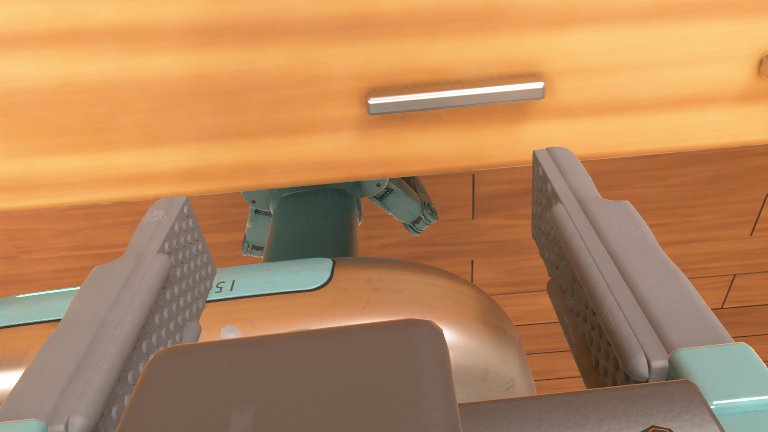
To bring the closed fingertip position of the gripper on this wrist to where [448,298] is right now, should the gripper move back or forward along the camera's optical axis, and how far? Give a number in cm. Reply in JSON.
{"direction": "forward", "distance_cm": 17.2}

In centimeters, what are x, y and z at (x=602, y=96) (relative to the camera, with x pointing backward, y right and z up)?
(-37.9, 15.1, 8.2)

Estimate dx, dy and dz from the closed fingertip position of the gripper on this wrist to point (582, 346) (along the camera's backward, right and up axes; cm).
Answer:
(4.0, 4.8, -2.9)

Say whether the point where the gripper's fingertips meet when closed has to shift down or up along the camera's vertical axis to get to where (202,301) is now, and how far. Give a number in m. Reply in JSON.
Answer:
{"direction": "down", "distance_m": 0.024}

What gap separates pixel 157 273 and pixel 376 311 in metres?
0.197

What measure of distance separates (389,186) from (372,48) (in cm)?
72.5

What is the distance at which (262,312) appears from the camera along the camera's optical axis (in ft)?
1.036

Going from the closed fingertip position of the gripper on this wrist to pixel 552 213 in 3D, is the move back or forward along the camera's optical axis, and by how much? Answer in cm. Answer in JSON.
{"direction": "back", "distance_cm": 3.3}

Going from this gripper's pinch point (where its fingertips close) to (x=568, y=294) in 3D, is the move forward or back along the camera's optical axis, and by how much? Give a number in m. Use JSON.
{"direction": "back", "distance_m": 0.029}

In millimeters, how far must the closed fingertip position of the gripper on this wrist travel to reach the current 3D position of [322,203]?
807

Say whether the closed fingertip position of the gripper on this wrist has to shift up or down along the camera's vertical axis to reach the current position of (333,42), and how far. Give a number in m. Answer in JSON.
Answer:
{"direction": "up", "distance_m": 0.110}

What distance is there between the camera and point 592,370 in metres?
0.113

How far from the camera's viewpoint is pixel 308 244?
87.1 centimetres

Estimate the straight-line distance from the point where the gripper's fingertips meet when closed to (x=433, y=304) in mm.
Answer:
175

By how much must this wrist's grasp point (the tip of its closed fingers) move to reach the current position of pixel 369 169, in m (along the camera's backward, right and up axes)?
(-0.250, -0.005, 0.034)

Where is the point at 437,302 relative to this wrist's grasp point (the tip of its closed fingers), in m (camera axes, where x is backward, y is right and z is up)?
(-0.166, 0.037, -0.052)

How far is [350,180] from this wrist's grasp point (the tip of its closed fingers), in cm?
26.0

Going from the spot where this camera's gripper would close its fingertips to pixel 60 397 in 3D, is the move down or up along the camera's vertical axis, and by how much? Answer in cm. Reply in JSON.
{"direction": "down", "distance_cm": 3.2}

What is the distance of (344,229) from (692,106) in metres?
0.601

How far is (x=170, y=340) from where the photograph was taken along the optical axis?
0.431 ft
